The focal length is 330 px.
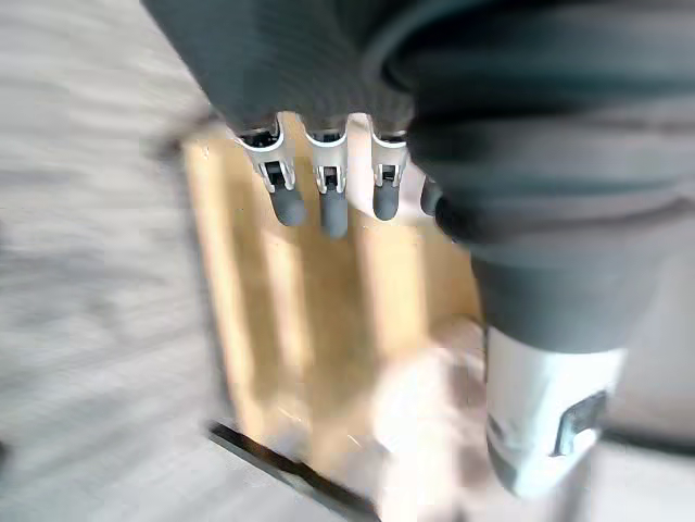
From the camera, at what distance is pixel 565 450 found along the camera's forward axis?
0.09 metres

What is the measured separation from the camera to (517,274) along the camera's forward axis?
0.187 ft

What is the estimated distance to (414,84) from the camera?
5.3cm

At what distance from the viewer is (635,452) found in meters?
0.40

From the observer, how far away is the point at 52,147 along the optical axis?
465 millimetres

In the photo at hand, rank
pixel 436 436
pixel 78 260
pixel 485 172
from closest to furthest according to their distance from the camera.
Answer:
pixel 485 172 < pixel 436 436 < pixel 78 260

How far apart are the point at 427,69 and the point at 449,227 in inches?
1.05

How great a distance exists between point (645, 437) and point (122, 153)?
2.783 ft

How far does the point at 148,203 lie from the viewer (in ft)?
1.82

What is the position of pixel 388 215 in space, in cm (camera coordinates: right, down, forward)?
(1.7, -2.9, 17.6)

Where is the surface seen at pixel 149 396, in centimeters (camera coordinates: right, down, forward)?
(-34.3, 20.9, 54.5)

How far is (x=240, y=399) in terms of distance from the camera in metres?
0.58

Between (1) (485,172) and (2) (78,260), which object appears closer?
(1) (485,172)

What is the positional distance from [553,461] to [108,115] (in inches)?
26.77

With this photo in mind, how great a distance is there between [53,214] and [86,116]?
15.7cm

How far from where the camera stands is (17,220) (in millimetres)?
436

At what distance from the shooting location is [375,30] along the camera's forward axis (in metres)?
0.05

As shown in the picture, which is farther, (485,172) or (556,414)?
(556,414)

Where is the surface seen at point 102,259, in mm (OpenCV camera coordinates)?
(-390, -17, 506)

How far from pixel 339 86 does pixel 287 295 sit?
38.8 centimetres

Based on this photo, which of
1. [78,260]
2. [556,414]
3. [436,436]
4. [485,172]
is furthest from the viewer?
[78,260]

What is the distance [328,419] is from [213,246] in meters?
0.33

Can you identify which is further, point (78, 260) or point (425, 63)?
point (78, 260)
